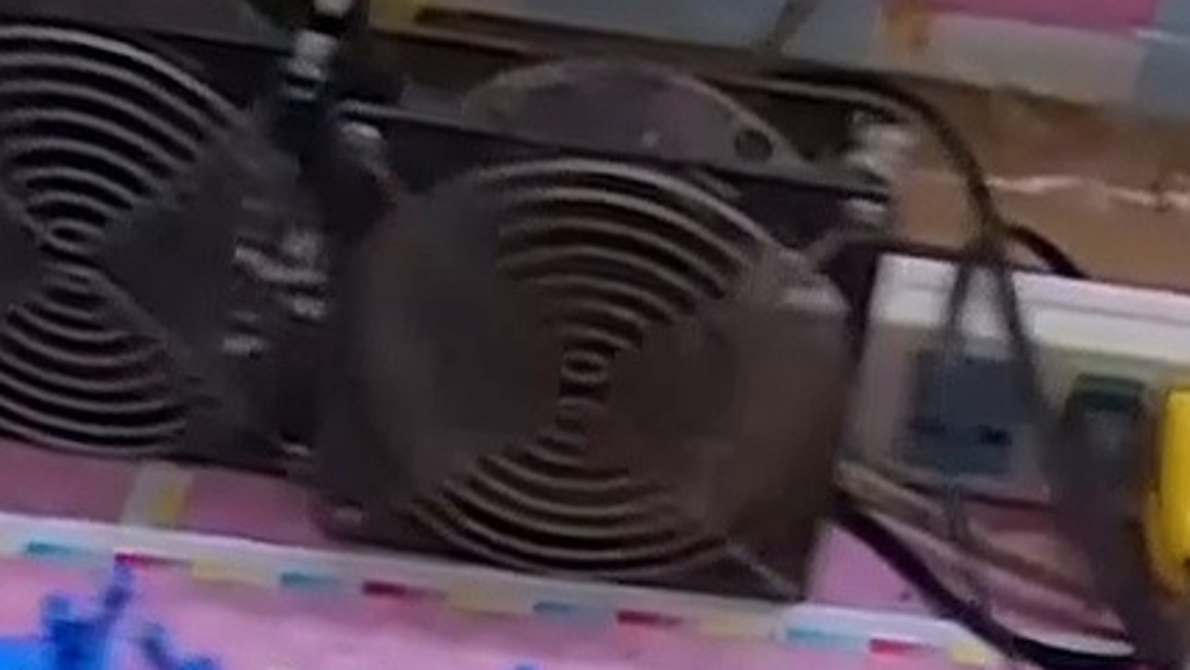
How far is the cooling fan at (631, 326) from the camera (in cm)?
49.2
